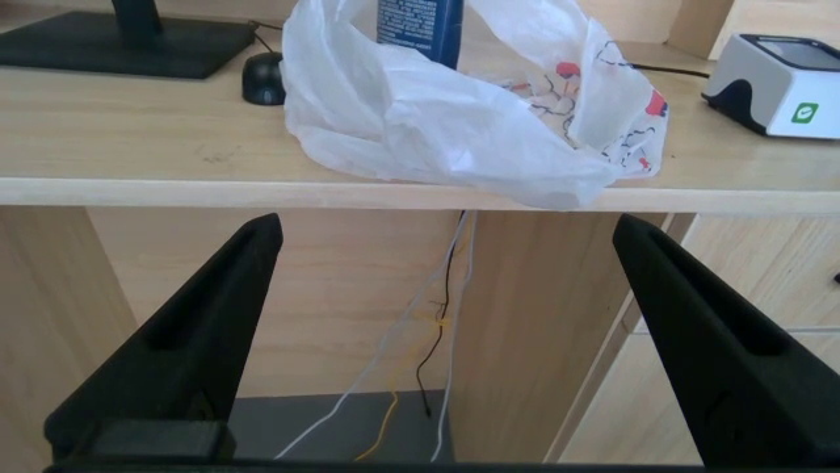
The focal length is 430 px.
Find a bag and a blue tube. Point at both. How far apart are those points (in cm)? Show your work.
Bag: pixel (538, 125), depth ≈ 18.9 cm
Blue tube: pixel (421, 24), depth ≈ 28.1 cm
Offset across the image ≈ 10.5 cm
Depth offset = 28.1 - 18.9 = 9.2 cm
Distance = √(offset across the image² + depth offset²) = √(10.5² + 9.2²) = 14.0 cm
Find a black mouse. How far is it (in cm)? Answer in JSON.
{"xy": [264, 92], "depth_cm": 37.4}
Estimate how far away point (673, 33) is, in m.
0.703
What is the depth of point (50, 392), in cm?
74.0
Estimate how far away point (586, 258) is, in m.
0.454
